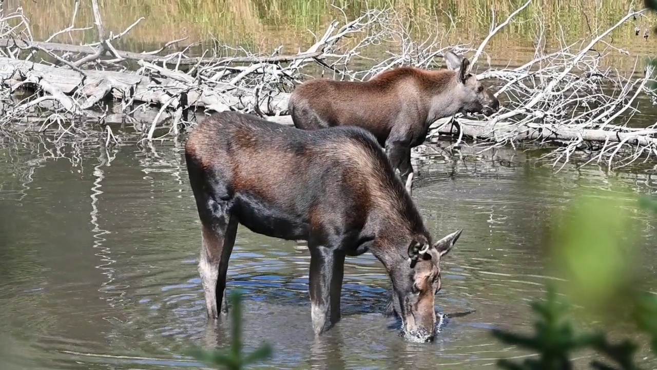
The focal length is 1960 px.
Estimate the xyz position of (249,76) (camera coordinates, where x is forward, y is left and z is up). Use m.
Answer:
(31.25, 1.26, 1.72)

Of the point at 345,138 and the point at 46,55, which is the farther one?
the point at 46,55

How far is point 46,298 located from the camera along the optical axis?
15.0m

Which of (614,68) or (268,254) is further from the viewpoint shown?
(614,68)

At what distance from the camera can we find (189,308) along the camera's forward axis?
14.9 meters

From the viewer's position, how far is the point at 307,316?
14.8 metres

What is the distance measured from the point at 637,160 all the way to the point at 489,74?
2.55 metres

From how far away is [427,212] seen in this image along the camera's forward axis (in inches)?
852

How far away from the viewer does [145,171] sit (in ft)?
80.7

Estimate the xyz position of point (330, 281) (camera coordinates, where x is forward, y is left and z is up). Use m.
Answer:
(13.67, -0.01, -0.68)

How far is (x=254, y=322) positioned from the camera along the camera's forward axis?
47.2 feet

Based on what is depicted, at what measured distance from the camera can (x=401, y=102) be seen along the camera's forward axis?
71.8ft

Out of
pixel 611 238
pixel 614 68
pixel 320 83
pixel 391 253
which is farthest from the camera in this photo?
pixel 614 68

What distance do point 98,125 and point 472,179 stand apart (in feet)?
26.0

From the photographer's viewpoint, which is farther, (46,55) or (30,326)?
(46,55)

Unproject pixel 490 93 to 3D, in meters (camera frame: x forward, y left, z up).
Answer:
(23.02, -1.90, 1.08)

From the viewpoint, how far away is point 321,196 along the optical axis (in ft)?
43.5

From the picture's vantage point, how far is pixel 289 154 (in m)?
13.7

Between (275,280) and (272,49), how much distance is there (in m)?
24.5

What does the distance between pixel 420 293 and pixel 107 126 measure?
1476 cm

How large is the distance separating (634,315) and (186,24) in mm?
45229

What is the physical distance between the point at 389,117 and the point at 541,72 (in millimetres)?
5605

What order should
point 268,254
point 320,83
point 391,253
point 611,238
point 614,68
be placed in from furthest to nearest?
point 614,68, point 320,83, point 268,254, point 391,253, point 611,238
